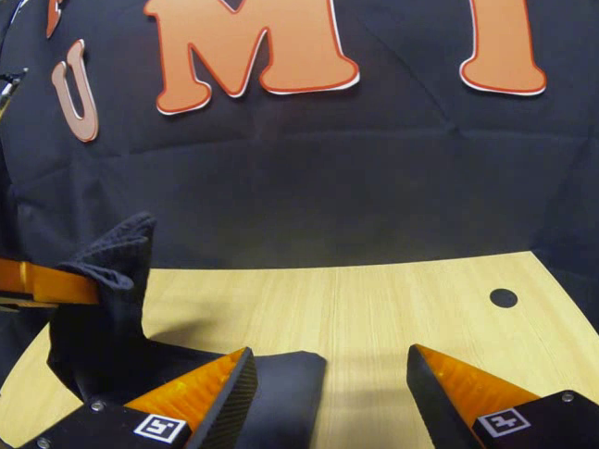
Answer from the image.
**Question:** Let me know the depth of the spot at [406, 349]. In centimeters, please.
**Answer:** Around 36.5 cm

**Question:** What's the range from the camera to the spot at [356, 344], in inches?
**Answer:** Around 15.4 in

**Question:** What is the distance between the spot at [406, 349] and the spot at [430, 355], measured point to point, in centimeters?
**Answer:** Around 28.2 cm

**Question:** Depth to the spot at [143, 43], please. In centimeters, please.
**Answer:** Around 40.0 cm

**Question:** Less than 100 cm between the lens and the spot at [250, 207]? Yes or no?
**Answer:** Yes

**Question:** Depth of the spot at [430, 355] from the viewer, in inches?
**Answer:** Around 5.0 in

